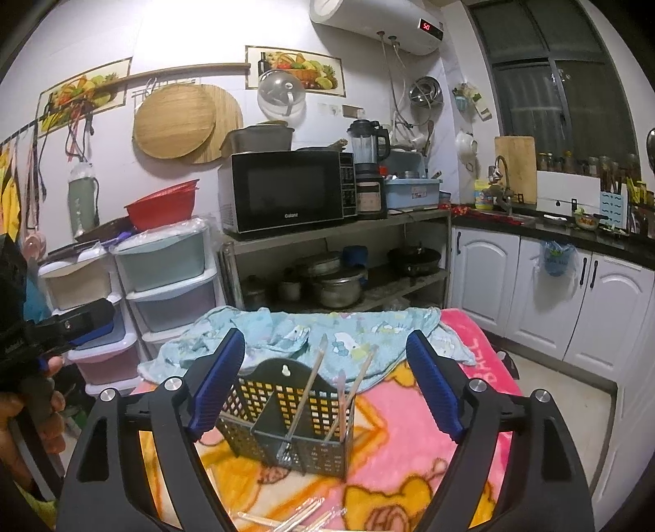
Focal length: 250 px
Locate the pink cartoon blanket with one point.
(409, 434)
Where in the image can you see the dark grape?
no dark grape in view
does the spot at (321, 284) exceed 2000 millimetres in distance from the camera
Yes or no?
no
Does the spot at (174, 190) appear closer to the camera than the crumpled light-blue cloth at (311, 332) in this picture? Yes or no?
no
What's the camera depth reading for the microwave at (287, 190)? [mm] A rough figure will do. Say it as you would aloud.
seven hundred ninety-eight millimetres
